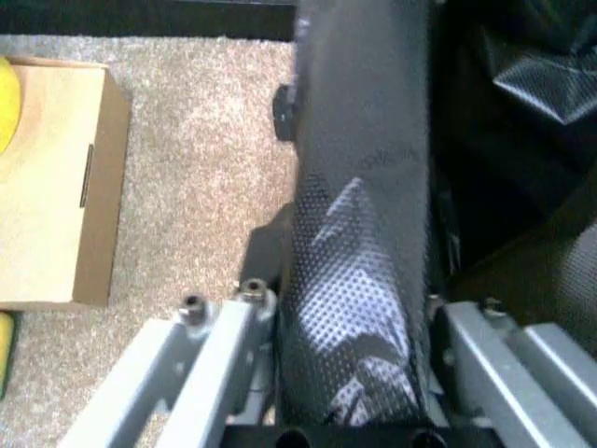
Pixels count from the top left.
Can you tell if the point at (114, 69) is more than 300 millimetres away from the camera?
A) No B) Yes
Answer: B
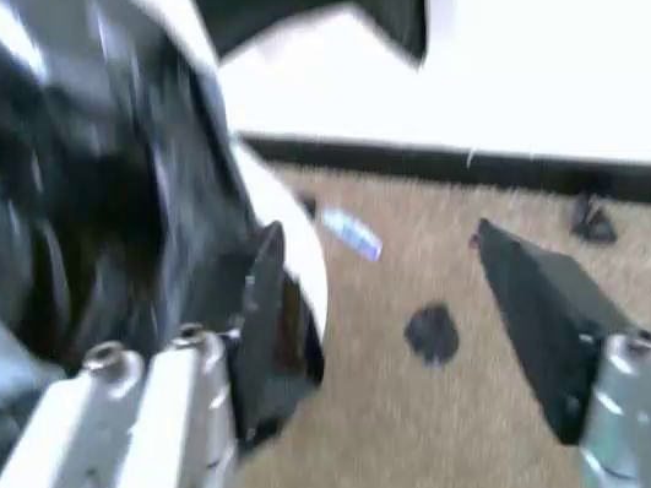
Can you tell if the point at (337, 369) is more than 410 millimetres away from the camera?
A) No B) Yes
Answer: B
